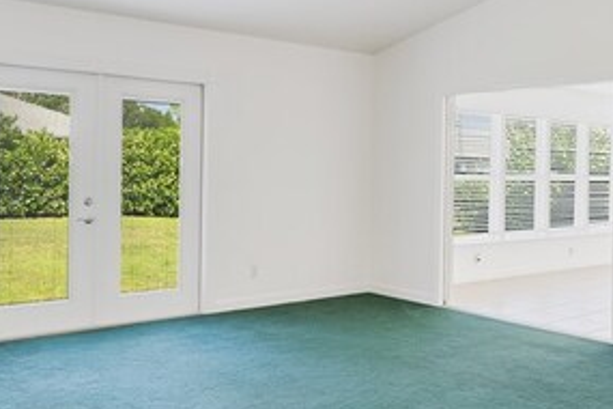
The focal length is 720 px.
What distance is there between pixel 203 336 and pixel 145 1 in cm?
263

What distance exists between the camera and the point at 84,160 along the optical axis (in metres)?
5.92

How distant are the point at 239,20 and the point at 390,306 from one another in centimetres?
294

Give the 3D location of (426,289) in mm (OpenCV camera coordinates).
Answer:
(1181, 820, 6962)

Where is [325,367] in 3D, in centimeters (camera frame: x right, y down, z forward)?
(14, 107, 482)

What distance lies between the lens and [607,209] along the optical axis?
10276 millimetres

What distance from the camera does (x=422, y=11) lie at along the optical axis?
6393mm

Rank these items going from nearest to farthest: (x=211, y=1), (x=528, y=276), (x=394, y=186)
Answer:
(x=211, y=1)
(x=394, y=186)
(x=528, y=276)

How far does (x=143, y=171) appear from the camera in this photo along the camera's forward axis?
20.4ft

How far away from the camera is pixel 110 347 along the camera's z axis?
212 inches

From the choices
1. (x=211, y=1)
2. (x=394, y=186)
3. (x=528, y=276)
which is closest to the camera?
(x=211, y=1)

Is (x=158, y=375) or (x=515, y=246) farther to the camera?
(x=515, y=246)

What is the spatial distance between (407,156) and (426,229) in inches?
30.3

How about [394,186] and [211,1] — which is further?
[394,186]

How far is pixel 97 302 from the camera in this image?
19.9 ft

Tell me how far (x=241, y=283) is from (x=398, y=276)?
1.61 meters

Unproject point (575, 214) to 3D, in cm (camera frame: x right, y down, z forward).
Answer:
(373, 13, 969)

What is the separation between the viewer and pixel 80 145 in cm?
590

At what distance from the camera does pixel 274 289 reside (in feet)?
22.9

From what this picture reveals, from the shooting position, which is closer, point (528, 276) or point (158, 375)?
point (158, 375)

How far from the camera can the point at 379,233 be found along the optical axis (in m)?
7.50

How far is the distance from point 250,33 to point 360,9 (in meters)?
1.07

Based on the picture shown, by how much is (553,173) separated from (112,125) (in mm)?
5901
